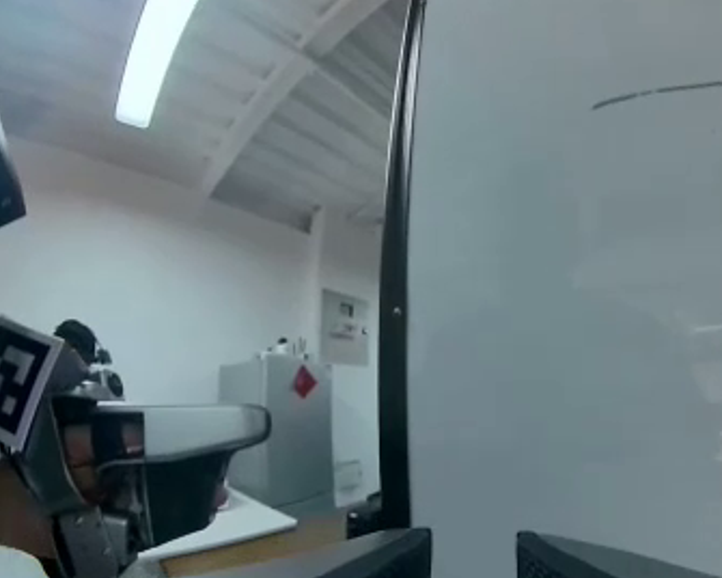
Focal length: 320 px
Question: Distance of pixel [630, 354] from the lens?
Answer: 128 millimetres

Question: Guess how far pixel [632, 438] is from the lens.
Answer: 113 millimetres

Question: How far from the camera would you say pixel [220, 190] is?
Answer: 3188 millimetres

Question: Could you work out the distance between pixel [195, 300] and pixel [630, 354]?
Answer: 3119 millimetres

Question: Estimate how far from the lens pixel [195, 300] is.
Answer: 2842 millimetres

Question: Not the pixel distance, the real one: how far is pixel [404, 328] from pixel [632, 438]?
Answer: 166 millimetres

